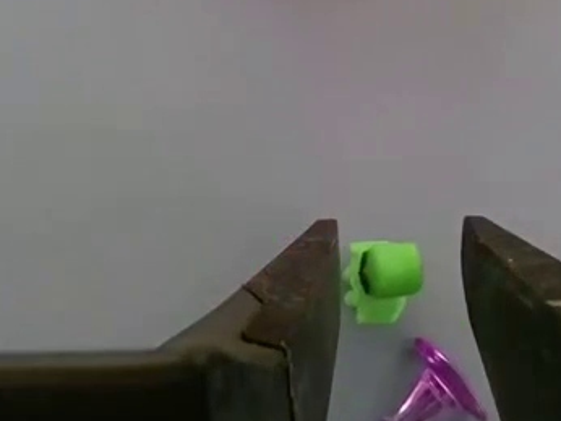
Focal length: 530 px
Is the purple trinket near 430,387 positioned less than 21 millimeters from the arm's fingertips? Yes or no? no
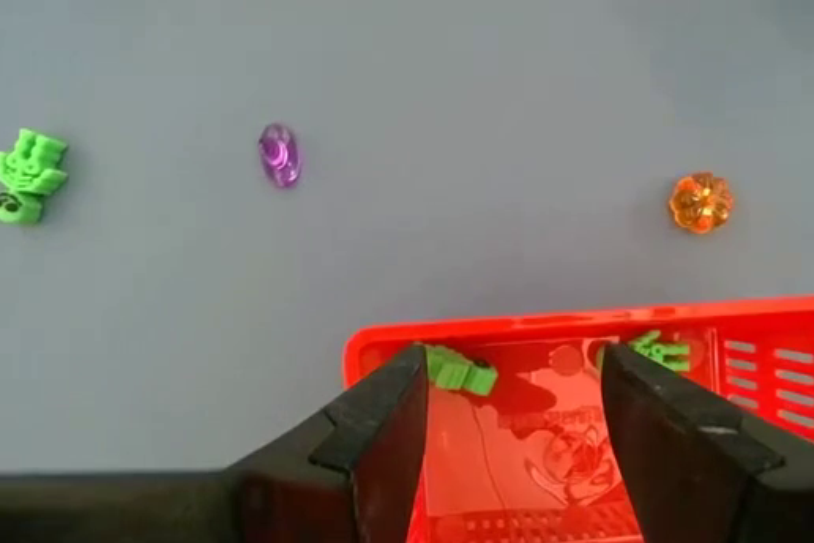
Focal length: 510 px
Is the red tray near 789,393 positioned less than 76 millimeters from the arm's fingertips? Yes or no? no
